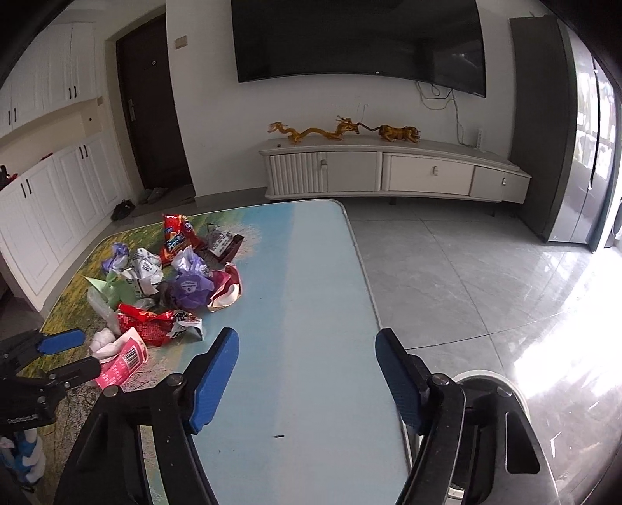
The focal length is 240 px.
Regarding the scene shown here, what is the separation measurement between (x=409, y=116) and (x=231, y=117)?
112.0 cm

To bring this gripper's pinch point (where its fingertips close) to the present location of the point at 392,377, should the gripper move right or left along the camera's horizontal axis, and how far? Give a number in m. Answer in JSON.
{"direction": "right", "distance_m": 0.035}

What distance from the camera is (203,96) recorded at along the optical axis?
1103 millimetres

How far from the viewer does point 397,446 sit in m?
0.132

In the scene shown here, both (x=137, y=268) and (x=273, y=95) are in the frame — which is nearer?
(x=137, y=268)

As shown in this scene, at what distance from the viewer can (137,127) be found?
1649mm

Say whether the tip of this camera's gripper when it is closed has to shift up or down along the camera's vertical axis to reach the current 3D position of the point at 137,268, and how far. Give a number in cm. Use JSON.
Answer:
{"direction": "up", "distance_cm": 3.9}

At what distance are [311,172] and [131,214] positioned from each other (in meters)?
1.845

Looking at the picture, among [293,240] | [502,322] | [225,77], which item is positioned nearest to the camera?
[293,240]

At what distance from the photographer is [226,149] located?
1.358 m

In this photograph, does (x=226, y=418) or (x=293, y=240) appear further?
(x=293, y=240)

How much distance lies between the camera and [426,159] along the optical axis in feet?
3.623

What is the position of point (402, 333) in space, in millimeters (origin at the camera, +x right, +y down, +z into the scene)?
(316, 208, 730)

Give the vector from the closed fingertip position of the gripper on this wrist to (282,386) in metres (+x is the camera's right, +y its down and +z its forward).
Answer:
(-0.021, 0.059, 0.052)

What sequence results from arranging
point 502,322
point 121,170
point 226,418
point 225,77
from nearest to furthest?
point 226,418 < point 502,322 < point 225,77 < point 121,170

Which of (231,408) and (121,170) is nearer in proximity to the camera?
(231,408)

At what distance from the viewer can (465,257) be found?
0.996 metres

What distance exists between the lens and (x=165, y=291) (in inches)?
9.45

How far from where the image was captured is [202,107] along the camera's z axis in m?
1.156

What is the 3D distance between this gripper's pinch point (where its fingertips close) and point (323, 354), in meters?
0.083

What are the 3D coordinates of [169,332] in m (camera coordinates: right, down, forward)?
(-0.144, 0.065, 0.216)

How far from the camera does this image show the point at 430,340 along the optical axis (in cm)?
69.3

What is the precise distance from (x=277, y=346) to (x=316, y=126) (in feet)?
4.613

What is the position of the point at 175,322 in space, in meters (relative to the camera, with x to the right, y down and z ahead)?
(-0.137, 0.053, 0.218)

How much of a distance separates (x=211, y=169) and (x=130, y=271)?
1.484 m

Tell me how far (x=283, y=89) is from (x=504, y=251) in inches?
62.27

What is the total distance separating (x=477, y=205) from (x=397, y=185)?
31.53 inches
